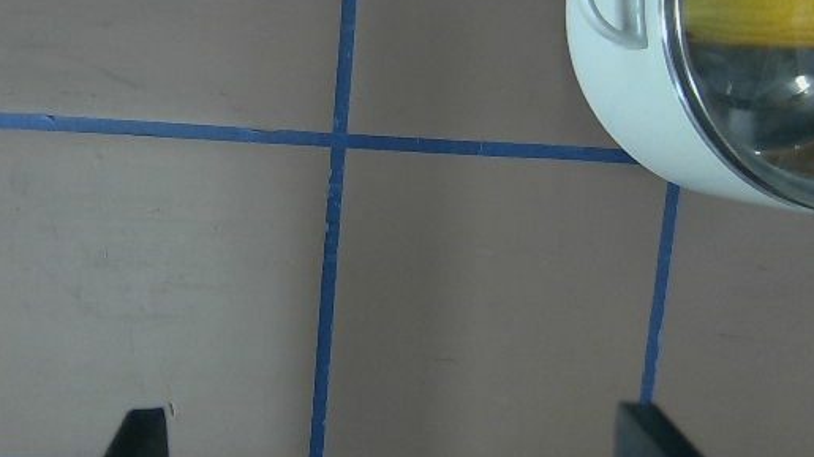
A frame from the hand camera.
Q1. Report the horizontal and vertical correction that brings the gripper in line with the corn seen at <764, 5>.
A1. Right by 0.235 metres, up by 0.117 metres

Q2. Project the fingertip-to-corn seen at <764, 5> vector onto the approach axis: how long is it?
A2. 0.267 metres

